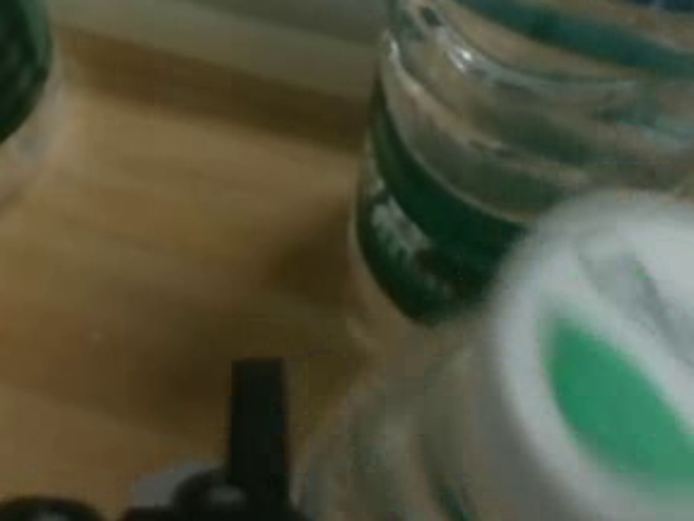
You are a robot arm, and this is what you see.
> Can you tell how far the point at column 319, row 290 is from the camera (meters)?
Somewhere near 0.337 meters.
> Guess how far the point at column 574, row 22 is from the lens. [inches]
Approximately 7.9 inches.
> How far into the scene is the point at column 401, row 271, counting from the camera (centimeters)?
The point at column 401, row 271 sits about 28.3 centimeters away.
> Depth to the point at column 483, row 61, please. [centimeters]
Depth: 21.4 centimeters.
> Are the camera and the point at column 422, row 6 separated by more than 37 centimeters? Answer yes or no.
No
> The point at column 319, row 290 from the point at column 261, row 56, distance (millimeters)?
My estimate is 61 millimeters.
